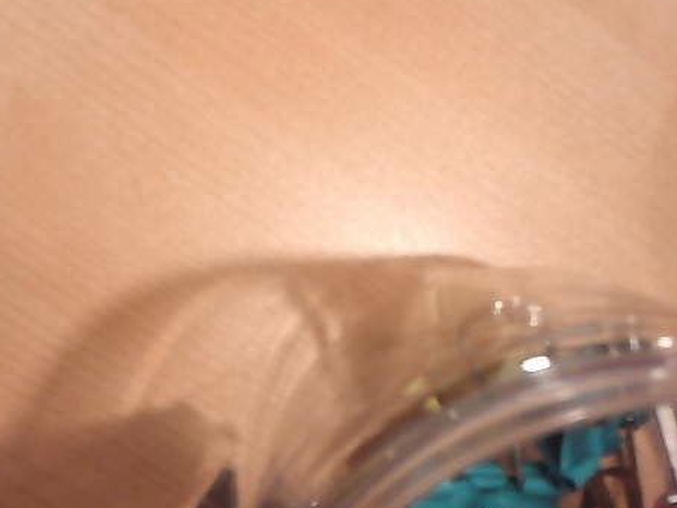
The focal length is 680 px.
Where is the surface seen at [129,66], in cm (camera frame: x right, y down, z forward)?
(-3.7, -3.4, 11.9)

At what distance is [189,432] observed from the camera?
0.408ft

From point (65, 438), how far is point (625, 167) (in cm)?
12.6

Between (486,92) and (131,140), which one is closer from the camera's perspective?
(131,140)

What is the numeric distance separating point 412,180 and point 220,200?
3.9cm

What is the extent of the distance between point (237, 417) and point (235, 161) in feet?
0.156

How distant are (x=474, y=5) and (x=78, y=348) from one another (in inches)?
4.02

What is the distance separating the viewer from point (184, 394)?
124mm

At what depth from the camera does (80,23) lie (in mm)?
116

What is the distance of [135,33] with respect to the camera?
0.119m

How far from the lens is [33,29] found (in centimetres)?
11.4

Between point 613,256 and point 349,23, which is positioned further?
point 613,256

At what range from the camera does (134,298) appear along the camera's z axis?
0.121 meters

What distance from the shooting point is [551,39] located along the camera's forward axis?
5.73 inches

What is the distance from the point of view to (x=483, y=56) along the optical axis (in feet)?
0.462

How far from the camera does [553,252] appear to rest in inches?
5.80

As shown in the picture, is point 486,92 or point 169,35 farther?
point 486,92

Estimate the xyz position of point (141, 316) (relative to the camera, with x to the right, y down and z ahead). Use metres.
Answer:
(-0.035, 0.011, 0.121)

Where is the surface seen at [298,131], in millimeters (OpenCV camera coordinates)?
(-8, -24, 129)

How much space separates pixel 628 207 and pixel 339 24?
7.6cm
